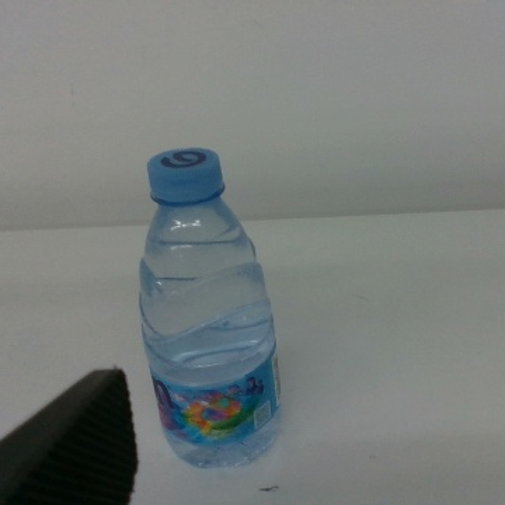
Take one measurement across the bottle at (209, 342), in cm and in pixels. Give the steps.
Actual span ~ 16.0 cm
Endpoints: (178, 151), (230, 465)
Span in the image = sqrt((230 - 178)**2 + (465 - 151)**2) = 318 px
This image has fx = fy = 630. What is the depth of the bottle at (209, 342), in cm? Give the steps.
Distance from the camera = focal length * actual span / span in the image = 630 * 16.0 / 318 = 31.7 cm
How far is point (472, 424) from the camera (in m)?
0.35
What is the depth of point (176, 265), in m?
0.28
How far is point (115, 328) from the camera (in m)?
0.45
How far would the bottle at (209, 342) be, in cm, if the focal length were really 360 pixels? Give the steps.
Distance from the camera = focal length * actual span / span in the image = 360 * 16.0 / 318 = 18.1 cm
